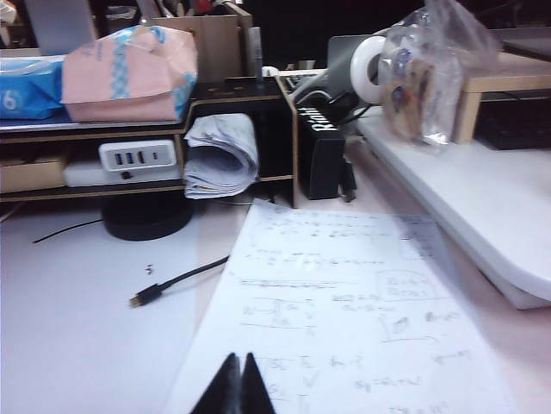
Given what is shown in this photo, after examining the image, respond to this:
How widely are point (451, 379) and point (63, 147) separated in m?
0.454

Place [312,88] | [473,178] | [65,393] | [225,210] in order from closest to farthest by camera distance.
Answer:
[65,393]
[473,178]
[225,210]
[312,88]

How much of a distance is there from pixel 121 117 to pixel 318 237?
23.9 centimetres

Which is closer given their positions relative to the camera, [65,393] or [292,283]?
[65,393]

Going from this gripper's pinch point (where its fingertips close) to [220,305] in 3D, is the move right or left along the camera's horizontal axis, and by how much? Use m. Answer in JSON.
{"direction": "left", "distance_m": 0.042}

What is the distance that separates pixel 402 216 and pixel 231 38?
0.360 meters

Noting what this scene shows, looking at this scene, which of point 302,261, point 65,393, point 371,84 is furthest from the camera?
point 371,84

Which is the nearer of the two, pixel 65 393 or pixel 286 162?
pixel 65 393

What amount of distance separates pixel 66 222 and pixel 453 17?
0.491 meters

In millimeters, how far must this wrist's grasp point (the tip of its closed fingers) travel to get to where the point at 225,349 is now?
213

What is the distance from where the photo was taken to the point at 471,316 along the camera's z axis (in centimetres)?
32.3

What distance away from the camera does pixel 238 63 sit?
1.979 ft

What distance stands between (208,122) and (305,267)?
203 mm

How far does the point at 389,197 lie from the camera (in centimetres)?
50.4

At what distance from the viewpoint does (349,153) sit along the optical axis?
2.116 feet

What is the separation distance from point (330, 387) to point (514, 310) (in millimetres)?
178

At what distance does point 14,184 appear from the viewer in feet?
1.418

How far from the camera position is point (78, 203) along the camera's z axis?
50.4 centimetres

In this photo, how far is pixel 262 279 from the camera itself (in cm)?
36.6

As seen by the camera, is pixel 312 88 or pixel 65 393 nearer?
pixel 65 393

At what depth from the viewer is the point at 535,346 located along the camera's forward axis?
29.5 centimetres

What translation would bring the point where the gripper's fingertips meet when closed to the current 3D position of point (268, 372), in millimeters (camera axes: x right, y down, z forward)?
(0, 80, 181)

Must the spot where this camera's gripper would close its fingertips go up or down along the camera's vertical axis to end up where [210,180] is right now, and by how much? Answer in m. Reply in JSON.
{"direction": "up", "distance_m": 0.064}

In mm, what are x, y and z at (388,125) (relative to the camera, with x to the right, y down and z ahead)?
(145, -108, 526)

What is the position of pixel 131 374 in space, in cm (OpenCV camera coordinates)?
(-10.5, 11.9, 27.8)

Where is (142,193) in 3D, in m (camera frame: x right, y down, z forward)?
(-0.168, -0.015, 0.477)

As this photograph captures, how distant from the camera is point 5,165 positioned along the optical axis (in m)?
0.423
